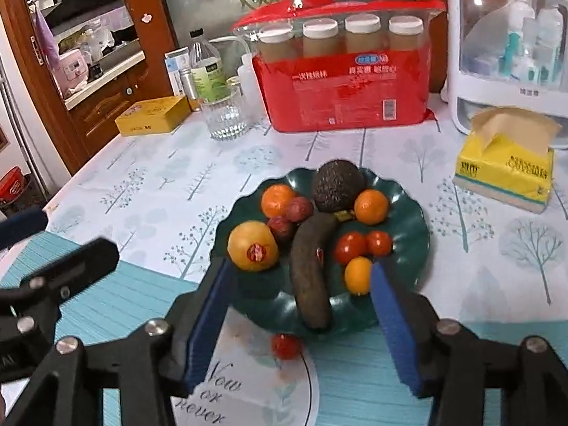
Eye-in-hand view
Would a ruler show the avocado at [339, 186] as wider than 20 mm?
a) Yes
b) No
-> a) Yes
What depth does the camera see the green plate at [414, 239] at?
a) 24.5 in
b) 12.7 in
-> b) 12.7 in
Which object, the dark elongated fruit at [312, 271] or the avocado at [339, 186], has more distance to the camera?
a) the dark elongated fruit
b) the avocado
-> b) the avocado
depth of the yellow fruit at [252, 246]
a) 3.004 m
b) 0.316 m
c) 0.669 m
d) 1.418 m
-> b) 0.316 m
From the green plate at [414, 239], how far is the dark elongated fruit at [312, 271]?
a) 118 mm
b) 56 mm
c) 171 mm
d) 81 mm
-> a) 118 mm
